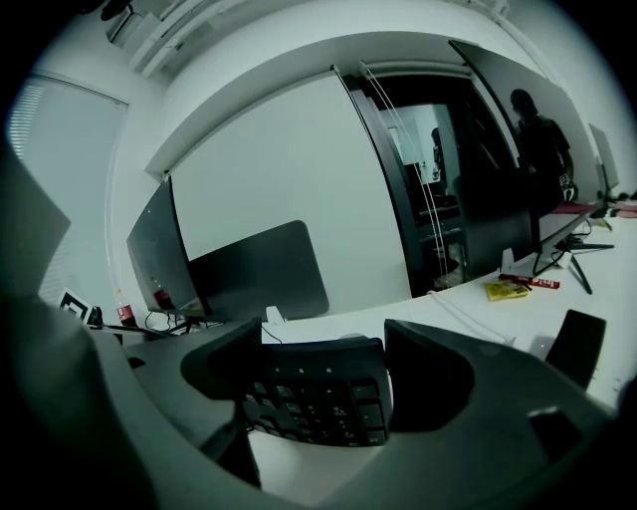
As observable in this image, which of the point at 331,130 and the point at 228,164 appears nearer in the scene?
the point at 331,130

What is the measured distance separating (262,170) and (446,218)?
830mm

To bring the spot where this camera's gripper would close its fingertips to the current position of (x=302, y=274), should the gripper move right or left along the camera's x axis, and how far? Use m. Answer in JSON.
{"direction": "left", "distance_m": 0.036}

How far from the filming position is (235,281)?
404 mm

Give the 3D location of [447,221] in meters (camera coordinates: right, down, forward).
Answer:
(0.560, -0.124, 0.541)

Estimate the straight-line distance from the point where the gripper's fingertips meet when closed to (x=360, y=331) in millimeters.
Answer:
221

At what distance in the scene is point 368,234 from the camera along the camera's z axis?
20.30 inches

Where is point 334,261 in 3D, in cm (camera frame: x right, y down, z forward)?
(5.4, 4.2, 54.4)

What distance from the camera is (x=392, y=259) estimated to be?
20.06 inches

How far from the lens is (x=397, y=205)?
21.61 inches

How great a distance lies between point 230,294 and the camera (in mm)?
419

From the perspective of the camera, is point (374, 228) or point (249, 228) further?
point (249, 228)

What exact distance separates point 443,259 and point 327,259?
1.611 ft

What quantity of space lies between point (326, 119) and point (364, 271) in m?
0.626

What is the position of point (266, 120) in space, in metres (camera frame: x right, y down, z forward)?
(-0.250, -0.604, 0.550)

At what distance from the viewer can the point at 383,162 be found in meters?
0.534

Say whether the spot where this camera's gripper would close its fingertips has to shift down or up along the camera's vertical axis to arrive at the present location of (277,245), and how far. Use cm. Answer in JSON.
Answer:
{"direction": "up", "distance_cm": 6.4}

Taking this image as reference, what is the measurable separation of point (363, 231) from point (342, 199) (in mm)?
136

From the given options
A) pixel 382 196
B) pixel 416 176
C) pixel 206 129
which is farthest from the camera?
pixel 206 129

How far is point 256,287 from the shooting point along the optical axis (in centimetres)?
38.9

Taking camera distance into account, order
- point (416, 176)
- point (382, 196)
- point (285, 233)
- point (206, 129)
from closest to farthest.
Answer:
point (285, 233) → point (382, 196) → point (416, 176) → point (206, 129)

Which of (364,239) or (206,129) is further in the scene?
(206,129)

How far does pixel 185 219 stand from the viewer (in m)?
0.704

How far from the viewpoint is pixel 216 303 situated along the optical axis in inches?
17.57

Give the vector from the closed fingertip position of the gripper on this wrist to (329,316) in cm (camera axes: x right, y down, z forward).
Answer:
(3.3, 12.0, 26.6)

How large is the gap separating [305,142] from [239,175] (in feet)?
1.075

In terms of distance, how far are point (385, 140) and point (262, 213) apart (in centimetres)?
60.5
